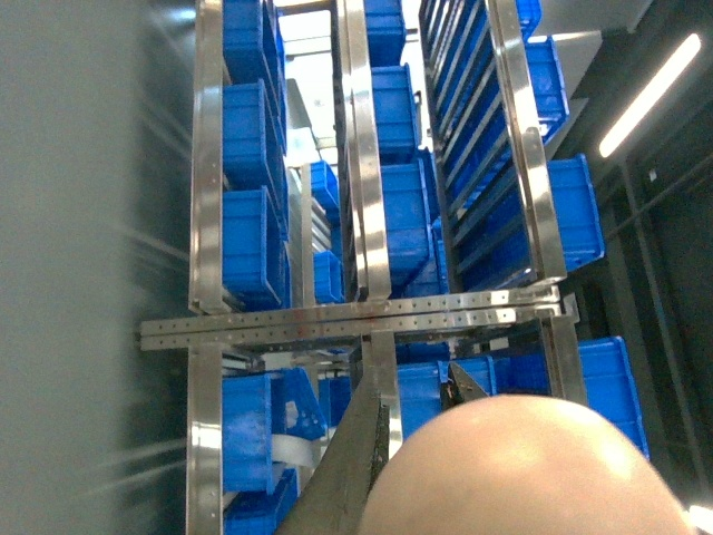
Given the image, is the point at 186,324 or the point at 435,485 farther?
the point at 186,324

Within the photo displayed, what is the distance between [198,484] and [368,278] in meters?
0.797

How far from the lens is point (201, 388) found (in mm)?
1389

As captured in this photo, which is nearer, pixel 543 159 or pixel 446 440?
pixel 446 440

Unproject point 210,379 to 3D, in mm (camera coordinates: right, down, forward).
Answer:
(-490, 316, 1395)

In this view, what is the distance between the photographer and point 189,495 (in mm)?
1312

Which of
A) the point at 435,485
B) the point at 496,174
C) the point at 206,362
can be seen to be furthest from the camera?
the point at 496,174

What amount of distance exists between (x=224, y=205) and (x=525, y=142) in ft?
3.426

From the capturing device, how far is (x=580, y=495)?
60 mm

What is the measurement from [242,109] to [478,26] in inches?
40.54

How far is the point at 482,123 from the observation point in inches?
72.63

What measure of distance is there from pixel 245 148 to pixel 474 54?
39.98 inches

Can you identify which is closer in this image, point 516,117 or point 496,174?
point 516,117

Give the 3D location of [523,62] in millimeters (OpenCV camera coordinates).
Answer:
(548, -760, 1577)

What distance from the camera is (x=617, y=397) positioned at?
4.360ft

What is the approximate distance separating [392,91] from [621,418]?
1.307m

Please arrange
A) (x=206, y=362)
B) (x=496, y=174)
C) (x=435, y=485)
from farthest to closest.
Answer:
1. (x=496, y=174)
2. (x=206, y=362)
3. (x=435, y=485)

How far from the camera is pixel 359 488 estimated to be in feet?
0.232

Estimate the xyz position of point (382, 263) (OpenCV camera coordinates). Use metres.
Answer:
(0.048, -0.046, 1.437)

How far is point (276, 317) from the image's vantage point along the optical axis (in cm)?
155.6

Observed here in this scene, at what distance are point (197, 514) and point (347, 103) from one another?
1.408 metres

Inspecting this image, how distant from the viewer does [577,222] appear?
4.798 ft

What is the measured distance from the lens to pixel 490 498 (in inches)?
2.43
